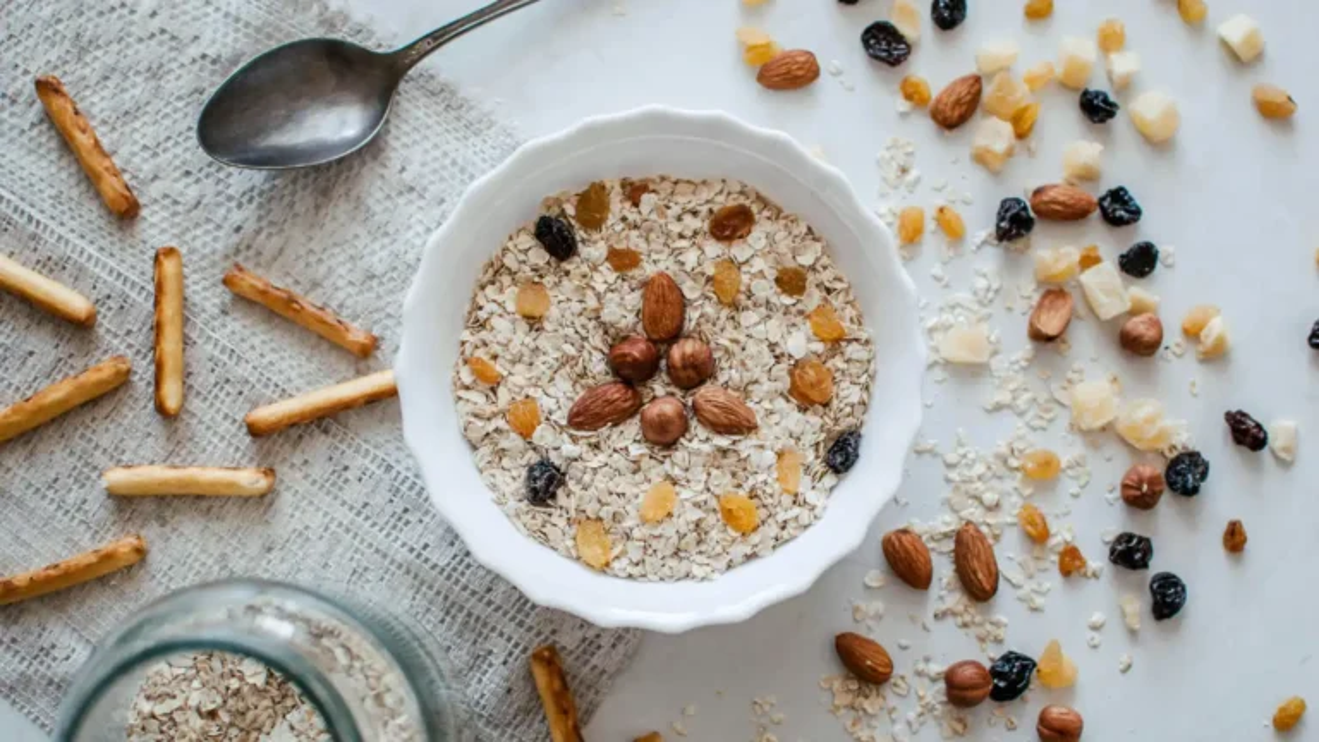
**Question:** How far into the scene is the bread stick near column 169, row 332, counting from the camera in inches?
**Answer:** approximately 22.5 inches

**Question:** What's the depth of the thin breadstick near column 188, row 481 in this frame in inches?
**Answer:** approximately 22.3 inches

**Question:** What distance is pixel column 698, row 213 from the camera at in inches?
**Answer:** approximately 22.2 inches

**Question:** What distance separates the whole almond near column 976, row 562 from the thin breadstick near column 188, row 481 in inches?
**Answer:** approximately 9.2 inches

**Question:** What depth does the camera see the white ceramic bowl near column 658, row 158 at in inches?
**Answer:** approximately 22.1 inches

**Question:** Range to the whole almond near column 976, row 562 in inches?
**Answer:** approximately 22.6 inches

**Question:** What depth does the camera see the bowl of oatmeal near column 658, row 370 at in inches?
**Answer:** approximately 21.9 inches

